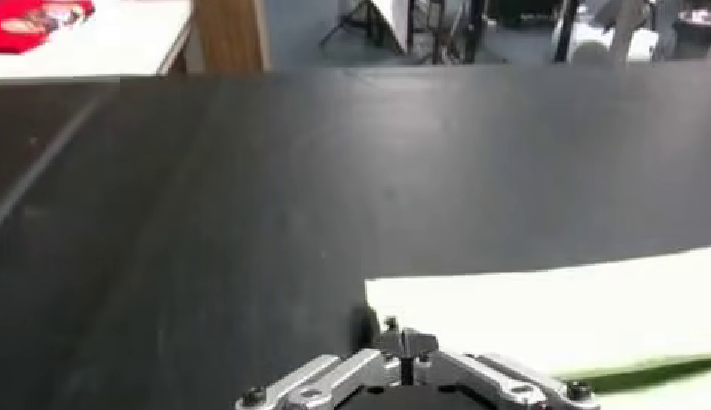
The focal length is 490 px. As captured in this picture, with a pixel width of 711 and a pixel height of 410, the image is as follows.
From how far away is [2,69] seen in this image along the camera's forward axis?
0.633 meters

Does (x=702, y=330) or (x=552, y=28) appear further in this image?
(x=552, y=28)

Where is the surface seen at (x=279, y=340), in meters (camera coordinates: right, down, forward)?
(-0.042, 0.076, 0.271)

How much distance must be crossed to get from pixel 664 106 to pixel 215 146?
478 millimetres

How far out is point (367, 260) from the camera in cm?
32.4

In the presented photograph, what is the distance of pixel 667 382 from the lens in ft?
0.818

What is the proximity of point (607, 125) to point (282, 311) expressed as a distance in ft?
1.263

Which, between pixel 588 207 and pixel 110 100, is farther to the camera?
pixel 110 100

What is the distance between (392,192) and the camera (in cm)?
39.0

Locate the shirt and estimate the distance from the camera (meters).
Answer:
(619, 314), 0.264 meters

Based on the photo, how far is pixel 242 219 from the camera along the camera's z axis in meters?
0.365

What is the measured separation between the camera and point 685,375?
25.2 centimetres

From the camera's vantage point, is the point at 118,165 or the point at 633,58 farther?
the point at 633,58

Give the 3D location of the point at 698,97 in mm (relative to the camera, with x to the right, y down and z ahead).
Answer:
(396, -124, 541)

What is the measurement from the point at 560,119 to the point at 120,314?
0.434 metres

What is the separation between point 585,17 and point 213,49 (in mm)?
2536

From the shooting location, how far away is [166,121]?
49.9cm

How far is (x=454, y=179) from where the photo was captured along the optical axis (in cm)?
40.6
